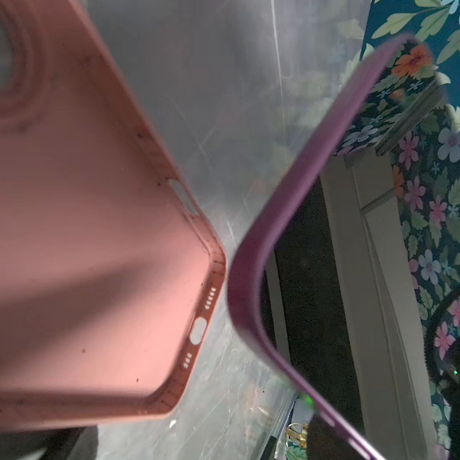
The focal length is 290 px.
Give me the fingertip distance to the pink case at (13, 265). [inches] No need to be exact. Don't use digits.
Three inches
